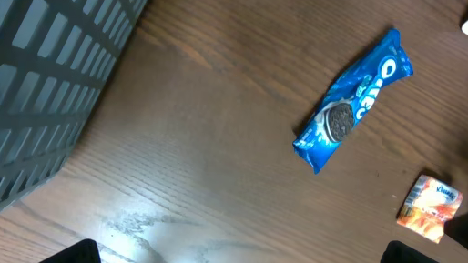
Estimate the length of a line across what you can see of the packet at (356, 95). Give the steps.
True size ≈ 17.7 cm
Edge pixels: (300, 154), (401, 48)
Size in pixels = √((401 - 300)² + (154 - 48)²) = 146 px
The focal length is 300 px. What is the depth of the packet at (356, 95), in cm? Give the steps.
Distance from the camera = focal length · true size / size in pixels = 300 · 17.7 / 146 = 36.4 cm
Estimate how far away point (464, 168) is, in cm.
40.9
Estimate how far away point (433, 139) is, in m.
0.400
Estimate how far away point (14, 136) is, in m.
0.186
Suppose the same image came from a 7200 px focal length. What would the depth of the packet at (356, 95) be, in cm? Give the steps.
Distance from the camera = focal length · true size / size in pixels = 7200 · 17.7 / 146 = 872.9 cm
